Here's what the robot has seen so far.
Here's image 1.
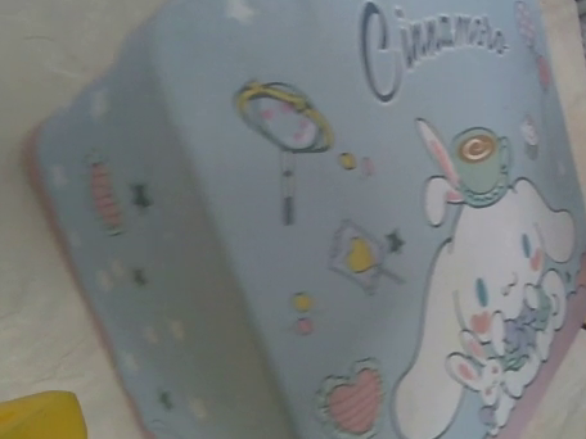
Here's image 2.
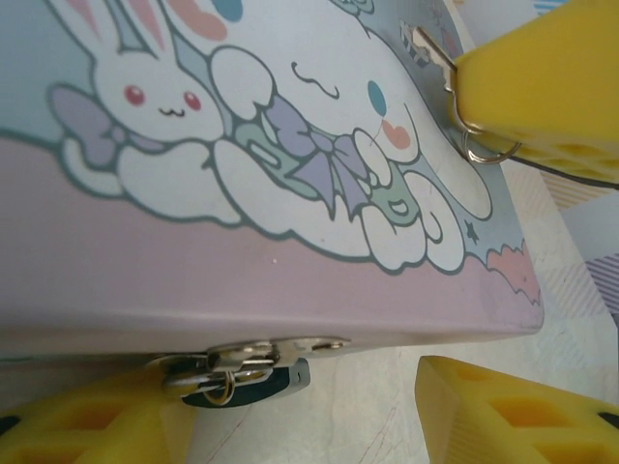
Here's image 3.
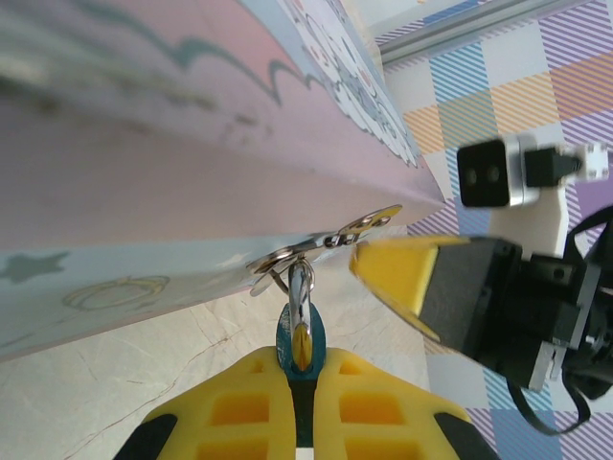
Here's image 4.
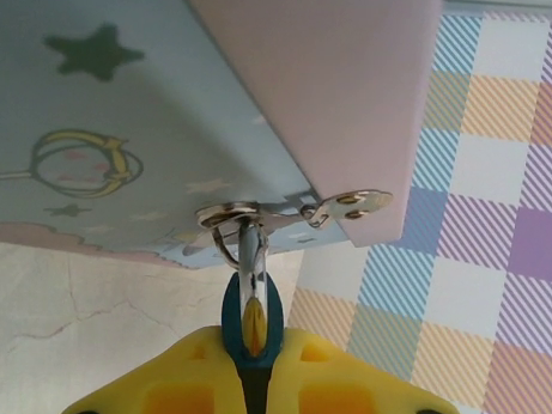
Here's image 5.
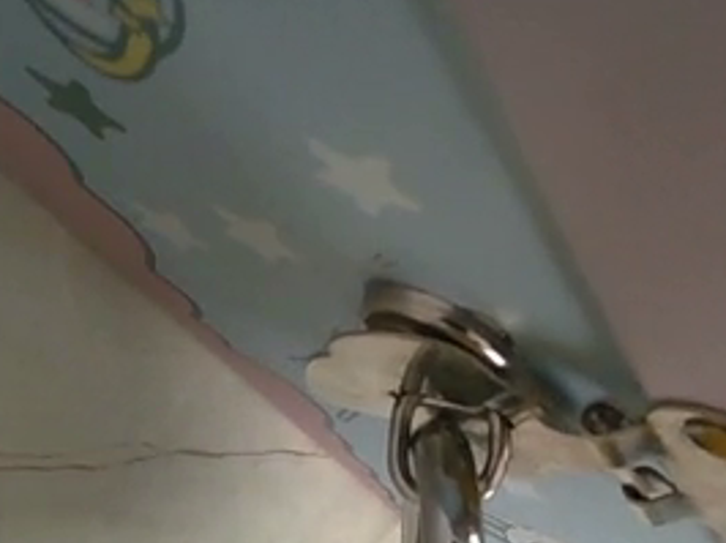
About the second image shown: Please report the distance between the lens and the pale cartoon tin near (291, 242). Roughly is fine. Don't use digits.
Five centimetres

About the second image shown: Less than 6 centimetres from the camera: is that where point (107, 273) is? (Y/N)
Y

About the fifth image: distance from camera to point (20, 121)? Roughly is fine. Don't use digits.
Eight centimetres

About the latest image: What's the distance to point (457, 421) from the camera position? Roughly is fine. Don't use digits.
Nine centimetres

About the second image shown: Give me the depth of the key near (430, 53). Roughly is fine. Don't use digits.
Nine centimetres

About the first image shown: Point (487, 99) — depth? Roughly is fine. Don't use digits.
Fourteen centimetres

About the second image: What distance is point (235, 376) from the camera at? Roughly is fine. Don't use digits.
Seven centimetres

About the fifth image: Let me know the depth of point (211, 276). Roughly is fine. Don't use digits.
Ten centimetres

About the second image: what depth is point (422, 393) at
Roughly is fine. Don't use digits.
Nine centimetres

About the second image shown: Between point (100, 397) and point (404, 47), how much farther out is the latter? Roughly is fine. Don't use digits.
Two centimetres

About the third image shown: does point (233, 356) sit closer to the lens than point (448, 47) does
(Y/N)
Y

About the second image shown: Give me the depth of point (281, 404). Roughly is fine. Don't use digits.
Twelve centimetres

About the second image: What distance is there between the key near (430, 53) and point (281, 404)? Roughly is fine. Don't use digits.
Eleven centimetres

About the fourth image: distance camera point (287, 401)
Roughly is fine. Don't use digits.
Seven centimetres

